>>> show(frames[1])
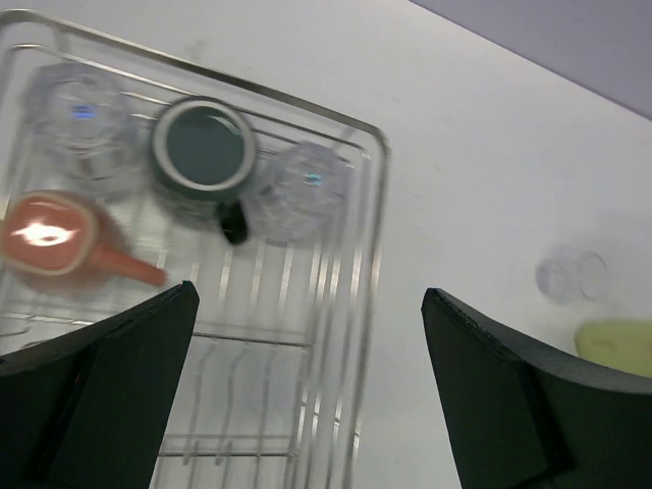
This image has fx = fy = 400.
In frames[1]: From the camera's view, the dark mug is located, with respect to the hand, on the left.
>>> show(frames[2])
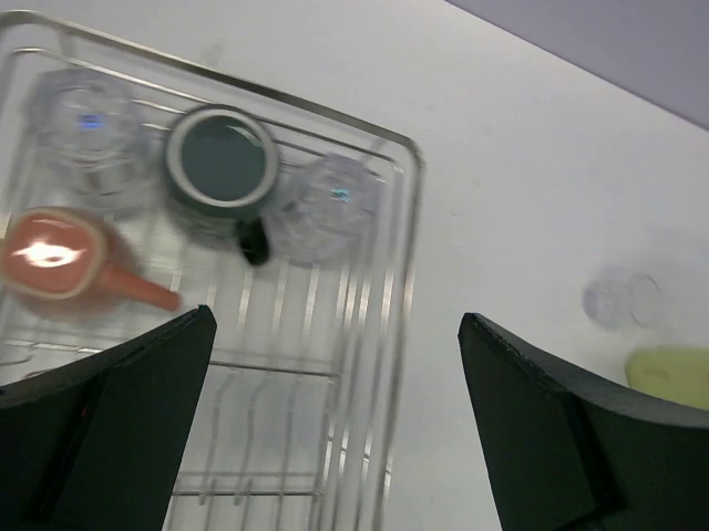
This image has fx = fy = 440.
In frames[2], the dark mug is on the left.
